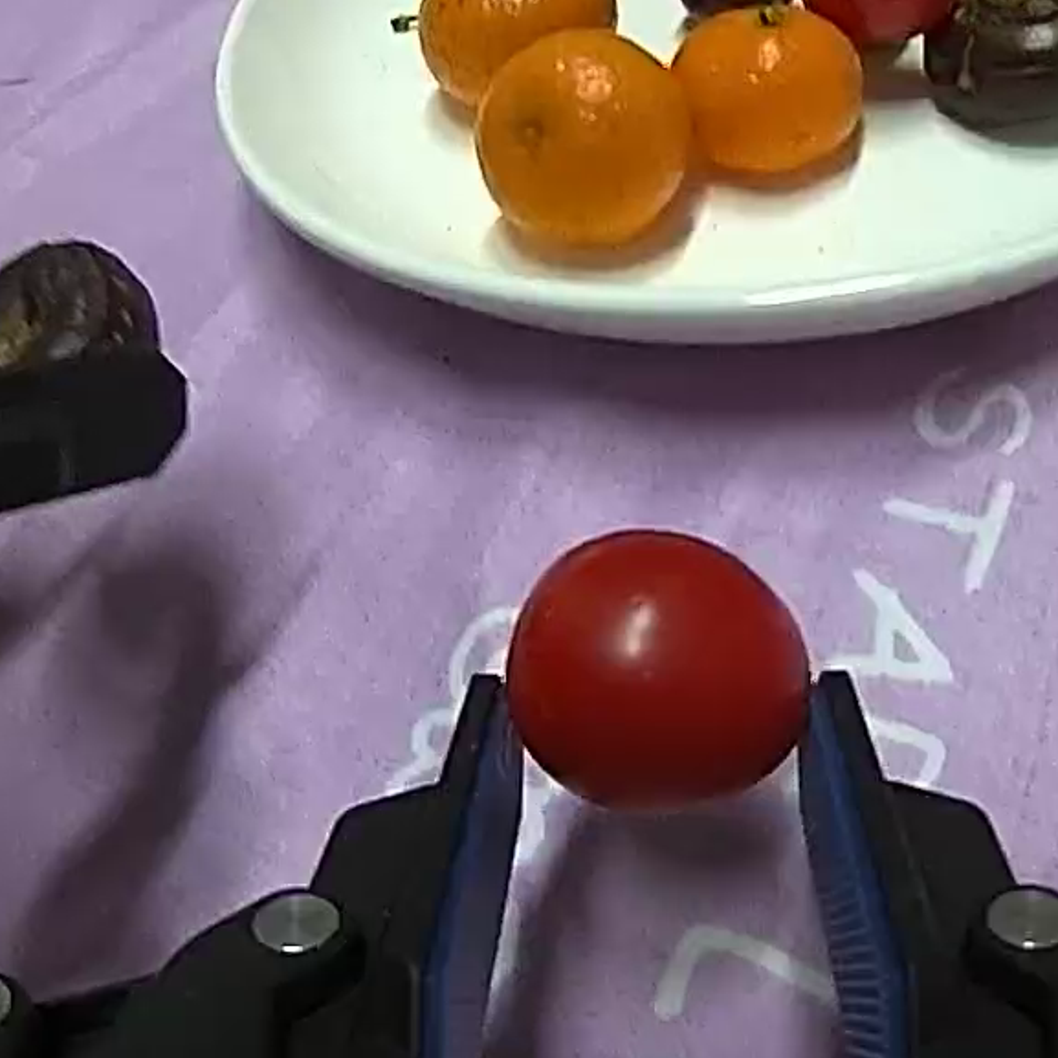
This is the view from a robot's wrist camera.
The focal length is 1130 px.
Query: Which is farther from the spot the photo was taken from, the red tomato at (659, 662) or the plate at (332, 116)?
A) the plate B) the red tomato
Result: A
